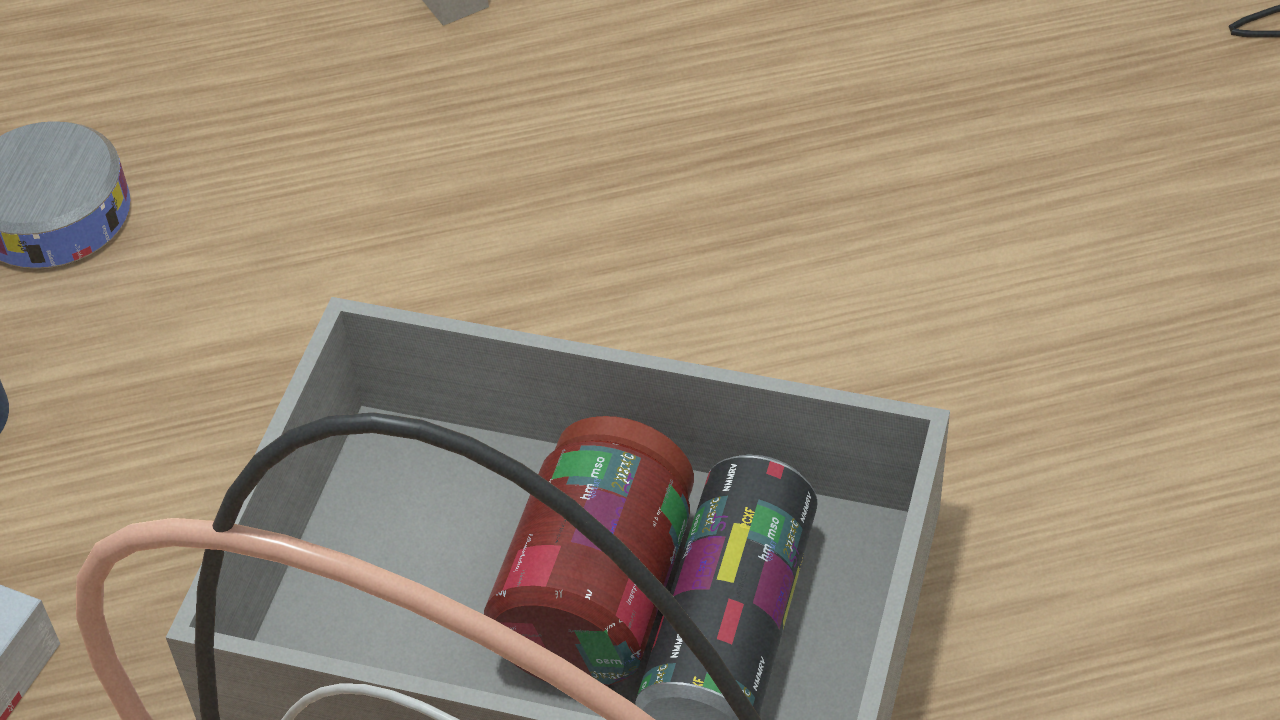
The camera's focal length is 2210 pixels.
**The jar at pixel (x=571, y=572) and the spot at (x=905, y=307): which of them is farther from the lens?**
The spot at (x=905, y=307).

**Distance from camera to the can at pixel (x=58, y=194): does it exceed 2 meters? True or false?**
False.

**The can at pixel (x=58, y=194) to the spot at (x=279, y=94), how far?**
0.153 meters.

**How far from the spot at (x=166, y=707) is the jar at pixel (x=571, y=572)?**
0.205 meters.

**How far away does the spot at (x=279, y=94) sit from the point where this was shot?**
1.268 meters.

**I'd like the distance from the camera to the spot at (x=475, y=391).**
1.076 meters.

